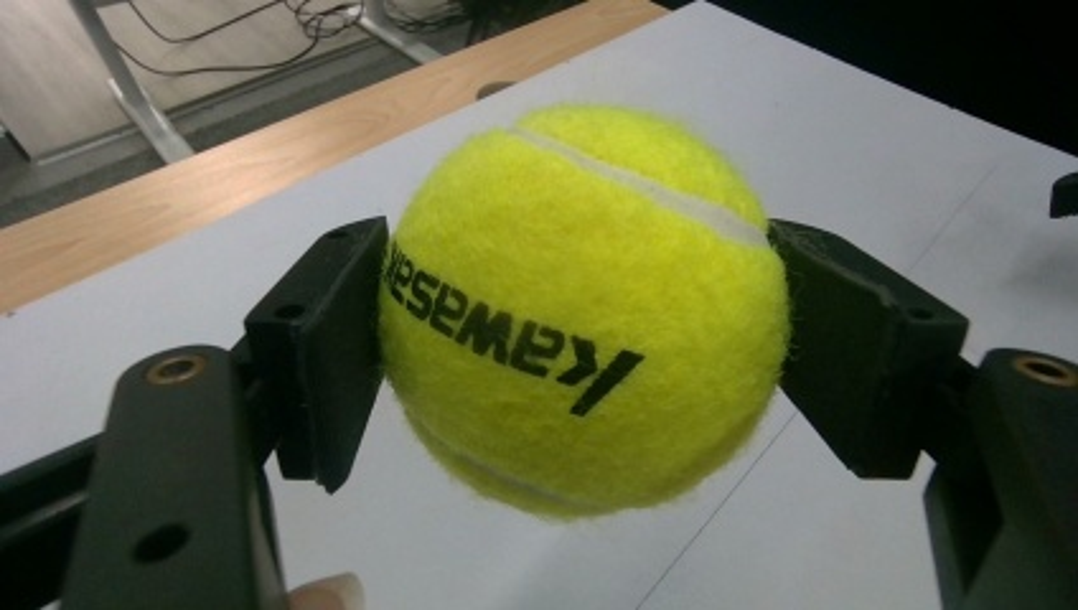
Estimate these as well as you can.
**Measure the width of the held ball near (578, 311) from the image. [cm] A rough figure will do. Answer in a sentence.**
The true width of the held ball near (578, 311) is 7 cm.

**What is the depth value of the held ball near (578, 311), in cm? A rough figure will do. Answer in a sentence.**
Along the camera's viewing axis, the held ball near (578, 311) is 8 cm out.

